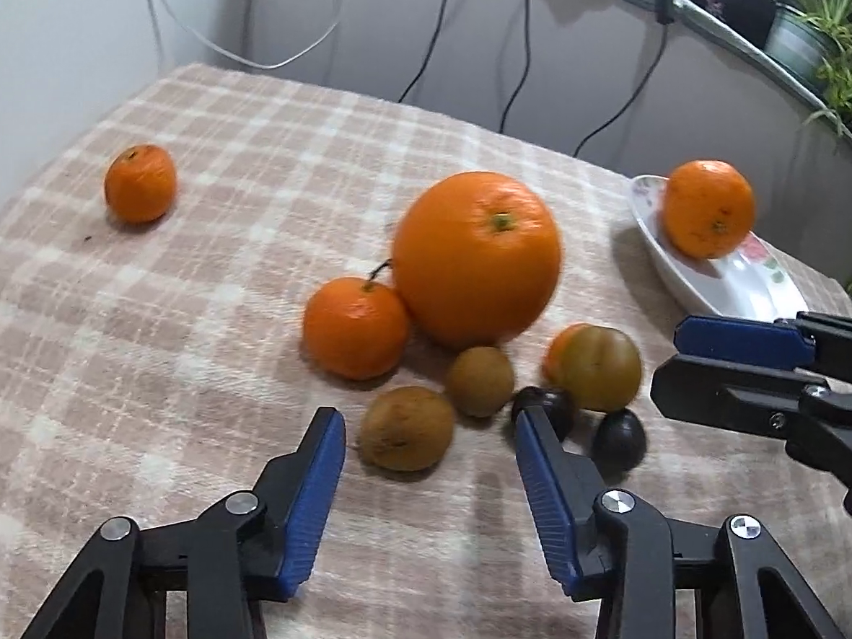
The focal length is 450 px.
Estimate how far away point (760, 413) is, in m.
0.09
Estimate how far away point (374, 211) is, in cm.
22.9
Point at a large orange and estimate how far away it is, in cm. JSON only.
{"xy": [475, 245], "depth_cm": 13.5}
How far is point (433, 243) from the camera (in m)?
0.14
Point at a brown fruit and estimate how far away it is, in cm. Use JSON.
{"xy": [406, 428], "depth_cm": 12.8}
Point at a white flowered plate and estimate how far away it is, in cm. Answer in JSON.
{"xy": [747, 284], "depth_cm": 28.8}
